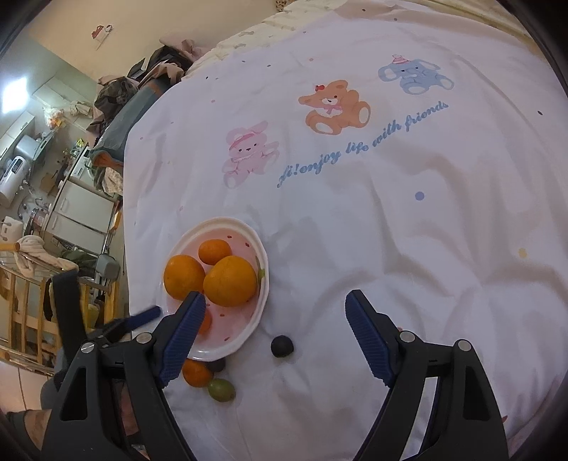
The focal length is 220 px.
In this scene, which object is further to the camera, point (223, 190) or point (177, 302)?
point (223, 190)

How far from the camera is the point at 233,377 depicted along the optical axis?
0.712ft

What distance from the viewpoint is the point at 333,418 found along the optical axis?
14.0cm

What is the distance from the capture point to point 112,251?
1836 mm

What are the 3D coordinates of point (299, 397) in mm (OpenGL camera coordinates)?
(23, -154, -167)

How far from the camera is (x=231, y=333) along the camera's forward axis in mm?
240

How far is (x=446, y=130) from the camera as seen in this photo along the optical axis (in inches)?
6.90

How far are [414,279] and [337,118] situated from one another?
241mm

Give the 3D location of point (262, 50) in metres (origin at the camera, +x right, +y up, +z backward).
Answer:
(-0.041, 0.598, -0.517)

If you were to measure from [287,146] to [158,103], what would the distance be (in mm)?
590

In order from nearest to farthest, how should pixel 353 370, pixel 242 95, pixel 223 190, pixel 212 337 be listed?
pixel 353 370 → pixel 212 337 → pixel 223 190 → pixel 242 95

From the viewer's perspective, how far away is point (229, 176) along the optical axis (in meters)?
0.352

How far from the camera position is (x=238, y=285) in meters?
0.226

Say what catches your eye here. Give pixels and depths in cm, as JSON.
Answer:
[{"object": "plate", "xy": [260, 283], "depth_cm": 24.0}, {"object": "white sheet", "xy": [355, 212], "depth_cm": 22.0}, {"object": "dark fruit", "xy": [282, 346], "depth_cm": 20.1}]

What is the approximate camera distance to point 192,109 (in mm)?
526

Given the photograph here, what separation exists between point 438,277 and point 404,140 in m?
0.161

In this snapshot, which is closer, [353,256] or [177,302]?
[353,256]

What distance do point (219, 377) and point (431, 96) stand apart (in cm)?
46.5
